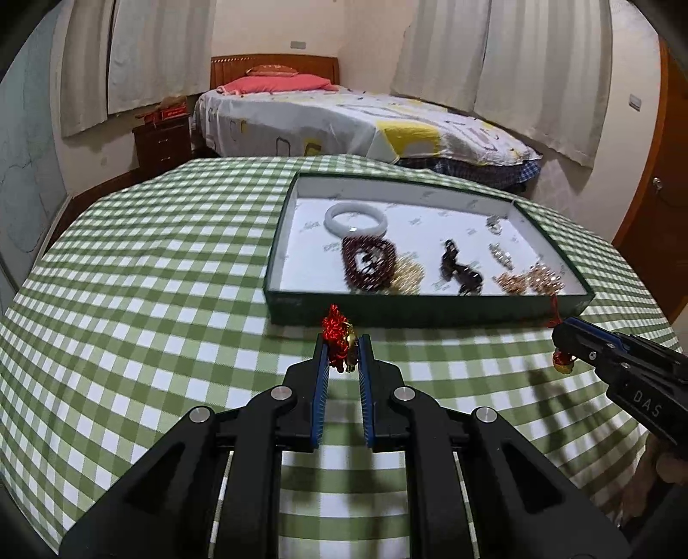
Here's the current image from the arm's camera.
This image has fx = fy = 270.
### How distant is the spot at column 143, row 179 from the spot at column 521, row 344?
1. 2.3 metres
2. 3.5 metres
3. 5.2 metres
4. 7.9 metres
1. 2.3 metres

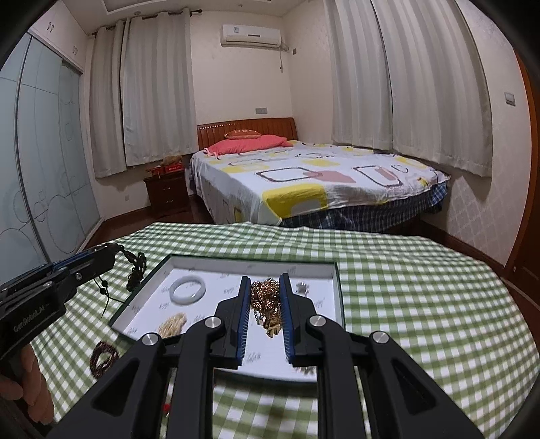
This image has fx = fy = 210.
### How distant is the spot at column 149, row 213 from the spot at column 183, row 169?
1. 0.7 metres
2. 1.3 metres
1. 0.7 metres

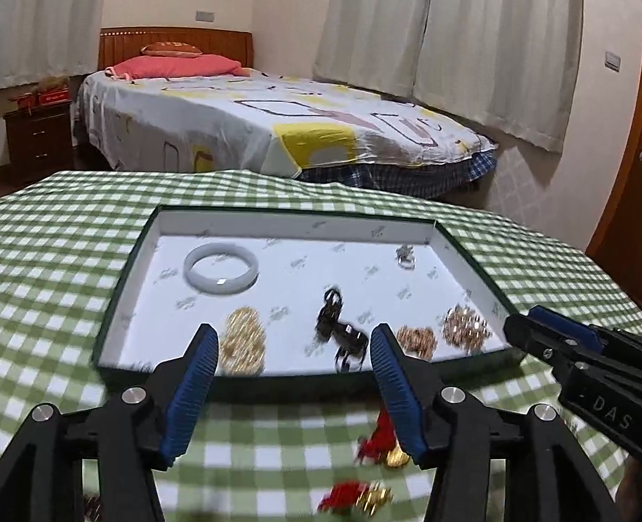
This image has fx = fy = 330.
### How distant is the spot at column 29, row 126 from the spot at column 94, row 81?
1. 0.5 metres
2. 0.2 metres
1. 0.5 metres

